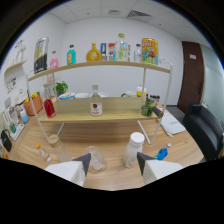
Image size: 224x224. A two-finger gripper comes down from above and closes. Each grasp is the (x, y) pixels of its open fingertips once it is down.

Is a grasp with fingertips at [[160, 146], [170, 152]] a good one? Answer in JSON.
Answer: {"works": true}

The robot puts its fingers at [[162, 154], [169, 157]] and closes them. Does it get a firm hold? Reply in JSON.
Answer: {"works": false, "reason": "misses"}

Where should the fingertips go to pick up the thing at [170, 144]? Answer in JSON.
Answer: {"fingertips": [[161, 146], [169, 151]]}

